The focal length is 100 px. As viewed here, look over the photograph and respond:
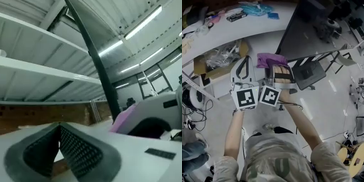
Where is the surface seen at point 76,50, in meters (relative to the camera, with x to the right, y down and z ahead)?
(-0.139, -0.434, 0.967)

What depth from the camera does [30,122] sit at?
0.869m

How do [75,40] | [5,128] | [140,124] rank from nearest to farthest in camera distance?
[140,124], [5,128], [75,40]

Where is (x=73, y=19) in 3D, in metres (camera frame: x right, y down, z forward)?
(-0.202, -1.083, 1.220)

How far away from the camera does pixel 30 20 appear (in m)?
1.087

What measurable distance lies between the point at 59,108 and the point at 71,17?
1375mm

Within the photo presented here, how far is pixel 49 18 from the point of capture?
1115 mm

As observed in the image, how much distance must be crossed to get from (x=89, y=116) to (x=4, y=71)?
1636 millimetres

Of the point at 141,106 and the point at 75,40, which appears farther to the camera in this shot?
the point at 75,40

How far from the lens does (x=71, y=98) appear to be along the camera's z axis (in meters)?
1.349

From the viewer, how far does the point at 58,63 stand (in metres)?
1.063

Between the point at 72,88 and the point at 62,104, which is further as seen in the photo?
the point at 62,104

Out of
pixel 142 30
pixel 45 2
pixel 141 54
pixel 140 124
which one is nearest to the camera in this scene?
pixel 140 124

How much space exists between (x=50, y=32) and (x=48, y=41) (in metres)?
0.824

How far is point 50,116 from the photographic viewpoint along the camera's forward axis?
3.659ft

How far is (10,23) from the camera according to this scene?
0.387 meters

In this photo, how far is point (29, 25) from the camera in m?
0.475

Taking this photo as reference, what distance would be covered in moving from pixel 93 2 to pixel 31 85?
178.9cm

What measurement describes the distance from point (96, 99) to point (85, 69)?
813 mm

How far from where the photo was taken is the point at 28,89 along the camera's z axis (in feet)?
2.110

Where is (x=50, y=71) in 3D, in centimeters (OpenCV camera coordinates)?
(-22.4, -10.5, 49.5)

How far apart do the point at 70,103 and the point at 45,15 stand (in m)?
1.524

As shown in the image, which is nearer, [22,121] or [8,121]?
[8,121]
